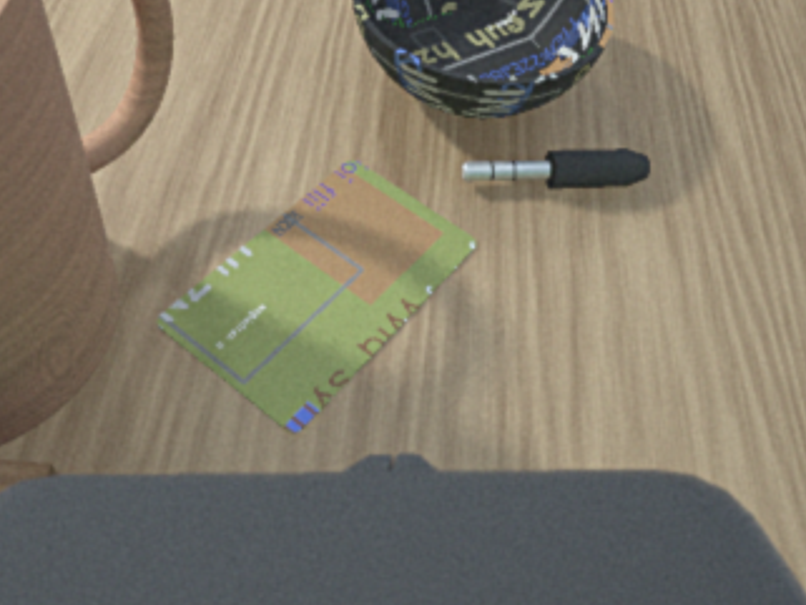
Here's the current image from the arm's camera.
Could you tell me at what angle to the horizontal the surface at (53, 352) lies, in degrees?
87°

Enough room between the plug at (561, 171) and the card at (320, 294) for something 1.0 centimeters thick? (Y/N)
Y

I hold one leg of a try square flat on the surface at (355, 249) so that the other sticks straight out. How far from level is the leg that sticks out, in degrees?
90°

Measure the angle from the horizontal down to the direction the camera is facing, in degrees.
57°

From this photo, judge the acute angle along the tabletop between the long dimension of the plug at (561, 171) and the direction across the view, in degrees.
6°

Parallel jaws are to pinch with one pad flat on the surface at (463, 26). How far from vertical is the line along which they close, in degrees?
0°

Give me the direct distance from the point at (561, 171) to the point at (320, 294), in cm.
8.9 centimeters

